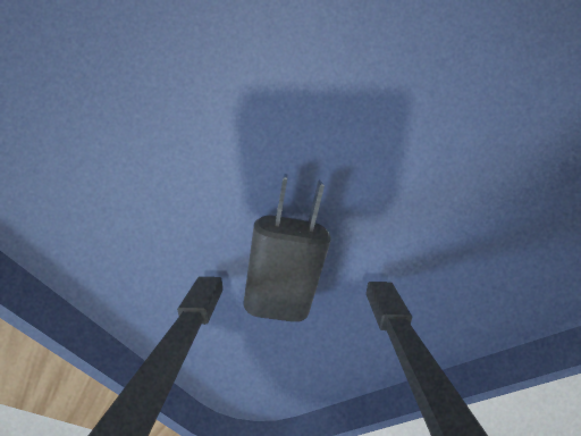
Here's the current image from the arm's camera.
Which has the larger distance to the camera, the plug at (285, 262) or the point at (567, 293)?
The point at (567, 293)
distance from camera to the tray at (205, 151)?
8.4 centimetres
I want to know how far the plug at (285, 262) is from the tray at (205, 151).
5.0 centimetres
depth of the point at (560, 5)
6.7 centimetres
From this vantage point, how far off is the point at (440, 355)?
13.1 centimetres
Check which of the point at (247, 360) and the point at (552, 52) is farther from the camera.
The point at (247, 360)
